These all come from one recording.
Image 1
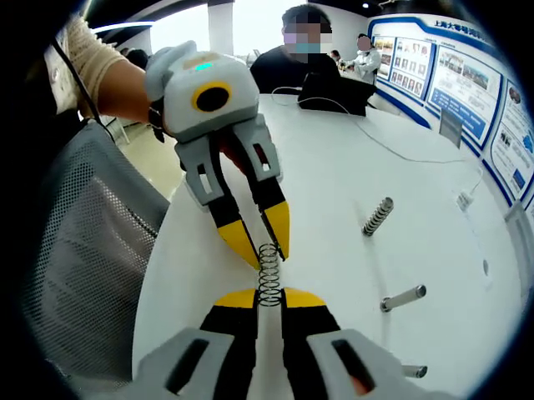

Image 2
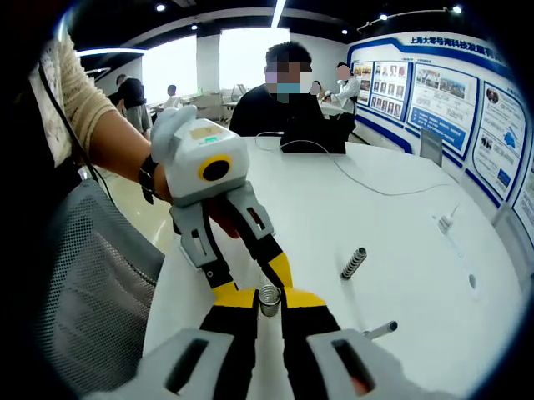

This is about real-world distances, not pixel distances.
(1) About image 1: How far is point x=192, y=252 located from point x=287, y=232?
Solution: about 10.9 cm
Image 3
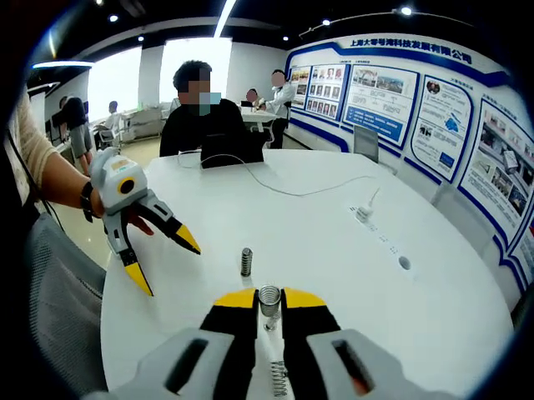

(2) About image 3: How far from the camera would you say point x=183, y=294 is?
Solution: about 21.3 cm
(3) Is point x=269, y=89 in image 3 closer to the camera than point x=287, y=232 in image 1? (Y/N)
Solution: N
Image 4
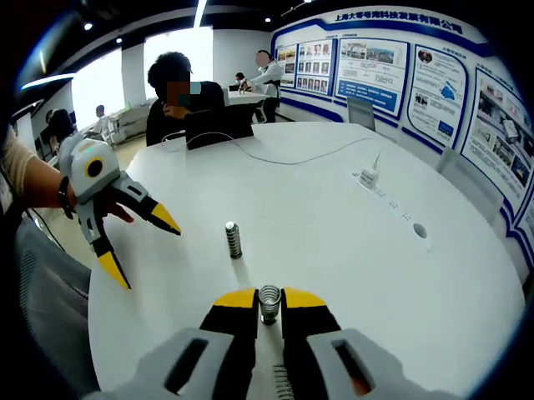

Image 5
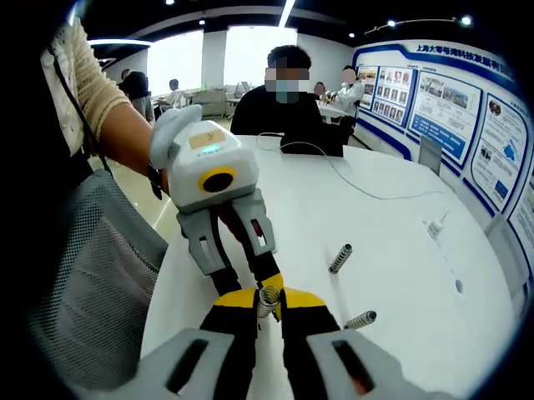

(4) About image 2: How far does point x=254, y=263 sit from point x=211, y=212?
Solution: about 9.1 cm
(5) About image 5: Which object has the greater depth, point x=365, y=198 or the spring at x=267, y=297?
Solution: point x=365, y=198
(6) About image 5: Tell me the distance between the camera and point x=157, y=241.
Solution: about 23.7 cm
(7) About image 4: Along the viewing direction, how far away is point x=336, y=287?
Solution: about 18.8 cm
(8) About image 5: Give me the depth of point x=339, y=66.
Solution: about 306.1 cm
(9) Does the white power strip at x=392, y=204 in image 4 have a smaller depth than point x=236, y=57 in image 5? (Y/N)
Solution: Y
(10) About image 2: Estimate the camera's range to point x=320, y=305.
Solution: about 7.8 cm
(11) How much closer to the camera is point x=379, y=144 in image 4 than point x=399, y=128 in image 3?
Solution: 88.0 cm
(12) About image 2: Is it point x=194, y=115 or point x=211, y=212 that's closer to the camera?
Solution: point x=194, y=115
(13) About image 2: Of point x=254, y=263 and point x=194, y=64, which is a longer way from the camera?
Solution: point x=194, y=64
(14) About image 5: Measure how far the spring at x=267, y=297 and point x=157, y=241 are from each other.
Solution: about 21.7 cm
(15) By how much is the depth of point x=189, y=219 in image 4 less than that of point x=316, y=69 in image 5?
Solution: 293.1 cm
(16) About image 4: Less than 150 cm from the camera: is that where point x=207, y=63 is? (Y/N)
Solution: N
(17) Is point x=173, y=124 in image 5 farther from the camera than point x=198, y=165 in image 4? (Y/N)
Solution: N
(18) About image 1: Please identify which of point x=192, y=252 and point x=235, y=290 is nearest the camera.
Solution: point x=235, y=290
